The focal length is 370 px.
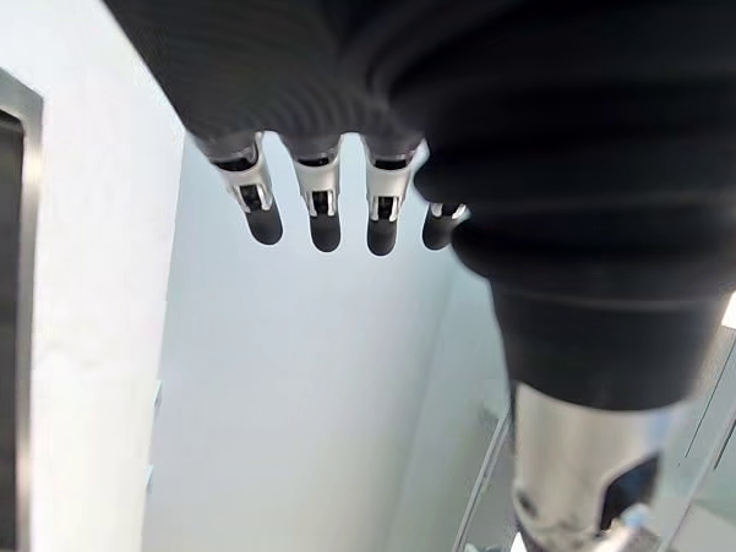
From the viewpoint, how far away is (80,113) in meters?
0.394

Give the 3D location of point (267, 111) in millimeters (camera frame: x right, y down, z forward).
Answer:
(-22, -37, 87)

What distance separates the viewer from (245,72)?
0.076 m

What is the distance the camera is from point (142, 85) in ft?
1.882

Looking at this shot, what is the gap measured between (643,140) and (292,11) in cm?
5.3

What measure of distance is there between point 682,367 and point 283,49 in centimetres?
8.9

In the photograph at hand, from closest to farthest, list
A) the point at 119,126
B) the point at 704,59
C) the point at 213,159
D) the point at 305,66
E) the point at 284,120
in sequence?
1. the point at 704,59
2. the point at 305,66
3. the point at 284,120
4. the point at 213,159
5. the point at 119,126

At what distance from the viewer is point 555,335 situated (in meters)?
0.065

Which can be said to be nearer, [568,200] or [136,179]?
[568,200]

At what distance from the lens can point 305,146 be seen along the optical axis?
12.2 centimetres

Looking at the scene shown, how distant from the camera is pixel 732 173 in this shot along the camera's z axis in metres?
0.048

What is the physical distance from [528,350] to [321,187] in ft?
0.388

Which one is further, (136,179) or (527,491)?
(136,179)

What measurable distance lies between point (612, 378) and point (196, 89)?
10.0 cm

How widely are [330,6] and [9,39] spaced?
344mm

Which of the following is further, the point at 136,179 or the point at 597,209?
the point at 136,179

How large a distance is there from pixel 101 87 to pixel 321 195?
0.419m

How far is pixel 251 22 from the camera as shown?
64 millimetres

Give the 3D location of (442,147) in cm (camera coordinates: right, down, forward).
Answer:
(1.3, -2.1, 6.3)

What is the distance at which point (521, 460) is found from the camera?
88 millimetres

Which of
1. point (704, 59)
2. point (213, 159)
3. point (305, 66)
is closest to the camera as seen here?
point (704, 59)

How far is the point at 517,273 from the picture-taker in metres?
0.062

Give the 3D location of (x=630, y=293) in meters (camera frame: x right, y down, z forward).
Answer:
(0.037, 0.002, 0.052)
